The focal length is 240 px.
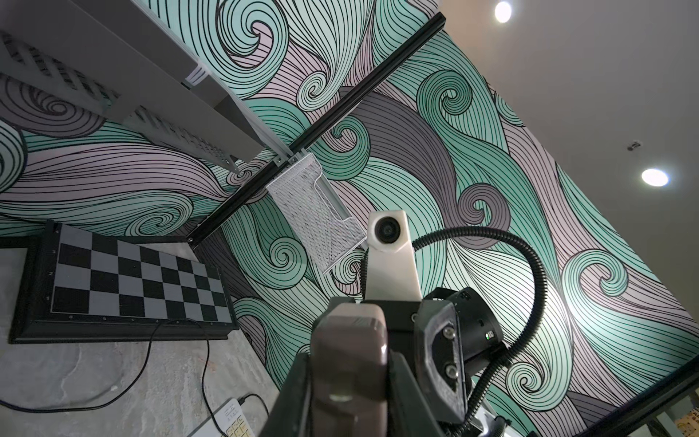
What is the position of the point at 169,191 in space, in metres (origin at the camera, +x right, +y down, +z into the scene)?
(-0.402, -0.067, 0.561)

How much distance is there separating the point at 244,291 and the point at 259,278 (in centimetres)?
6.1

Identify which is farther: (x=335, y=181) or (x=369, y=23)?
(x=335, y=181)

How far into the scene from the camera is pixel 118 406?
1.186ft

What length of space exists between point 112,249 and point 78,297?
11.4cm

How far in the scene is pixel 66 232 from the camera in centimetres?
40.9

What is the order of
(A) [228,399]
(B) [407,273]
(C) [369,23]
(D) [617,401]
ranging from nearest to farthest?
(B) [407,273] < (A) [228,399] < (C) [369,23] < (D) [617,401]

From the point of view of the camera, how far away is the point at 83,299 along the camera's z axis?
0.373m

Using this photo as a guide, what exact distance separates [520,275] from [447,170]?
12.89 inches

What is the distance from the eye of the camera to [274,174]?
0.738 metres

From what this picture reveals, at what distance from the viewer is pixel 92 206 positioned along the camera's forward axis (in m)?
0.459

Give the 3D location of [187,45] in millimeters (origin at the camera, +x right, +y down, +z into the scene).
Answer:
(-224, -236, 349)

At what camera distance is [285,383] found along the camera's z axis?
7.5cm

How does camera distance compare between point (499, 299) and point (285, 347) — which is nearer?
point (499, 299)

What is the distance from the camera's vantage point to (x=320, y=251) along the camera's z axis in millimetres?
629

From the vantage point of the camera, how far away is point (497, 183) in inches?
26.64

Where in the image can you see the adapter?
(350, 351)

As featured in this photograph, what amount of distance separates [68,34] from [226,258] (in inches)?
26.74
